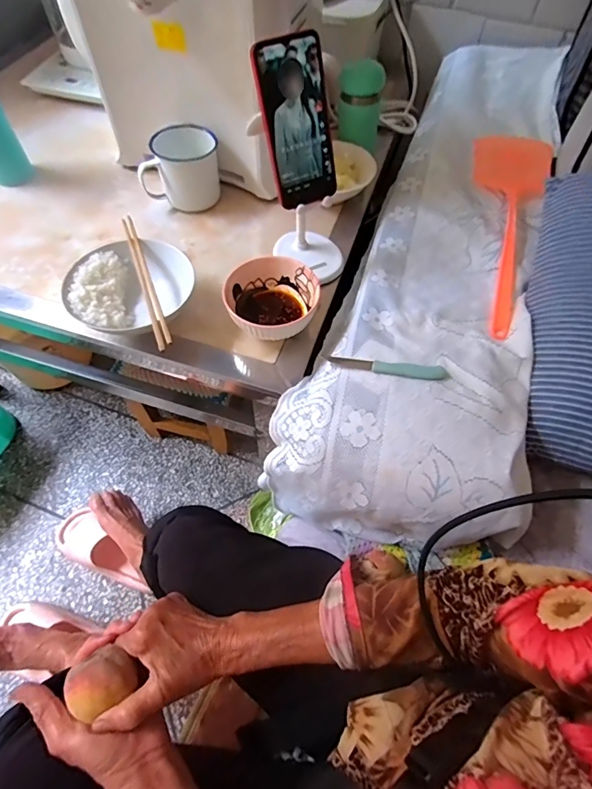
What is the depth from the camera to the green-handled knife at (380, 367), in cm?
49.3
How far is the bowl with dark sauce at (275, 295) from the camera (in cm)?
54.0
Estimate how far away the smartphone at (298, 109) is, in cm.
47.9
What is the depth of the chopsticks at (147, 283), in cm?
51.8
